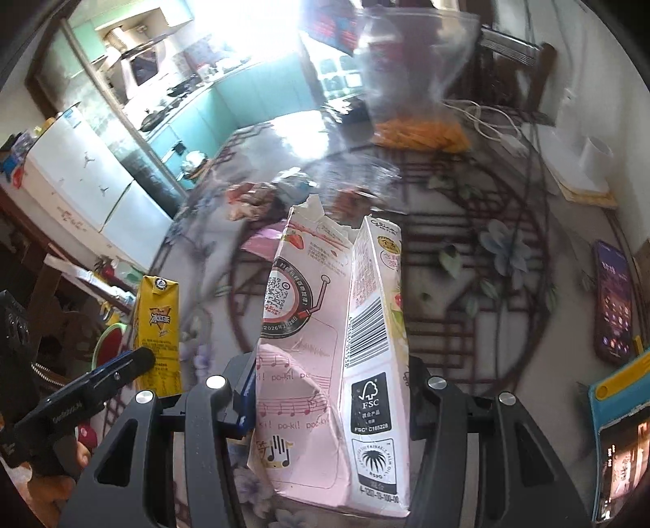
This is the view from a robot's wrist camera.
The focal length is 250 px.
* **true distance the point at <258, 308> to the pink box seen at <329, 358>:** 0.22 metres
* **the pink box seen at <329, 358> camera depth:** 0.10 metres
* **lens-to-point at <377, 120> distance:** 0.37 metres
* **the point at <258, 308> depth:** 0.30 metres
